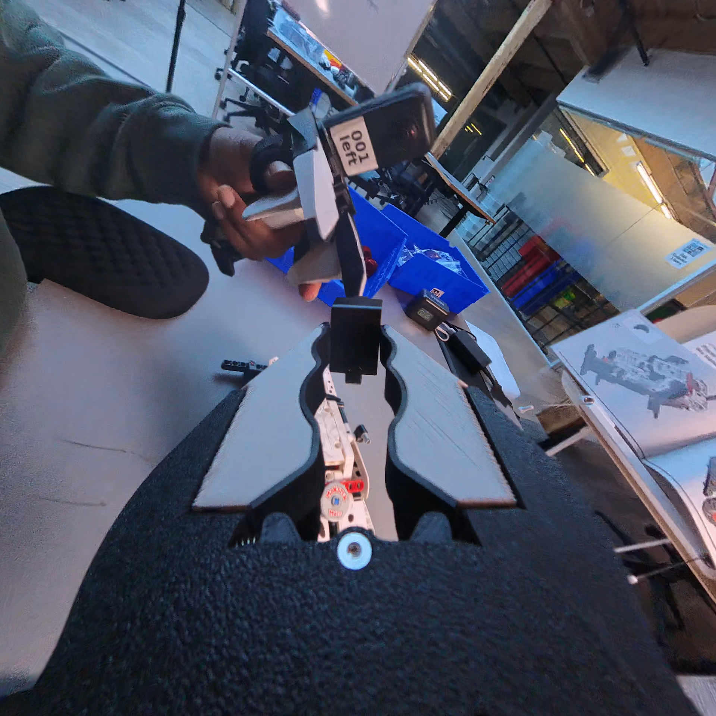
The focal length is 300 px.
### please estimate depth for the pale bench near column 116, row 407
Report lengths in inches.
9.3

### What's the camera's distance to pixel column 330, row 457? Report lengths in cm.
21.3

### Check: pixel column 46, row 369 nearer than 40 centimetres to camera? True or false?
true

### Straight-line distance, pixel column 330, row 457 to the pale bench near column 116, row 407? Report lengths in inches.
6.9

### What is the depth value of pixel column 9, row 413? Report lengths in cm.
19.9

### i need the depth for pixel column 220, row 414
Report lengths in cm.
8.5

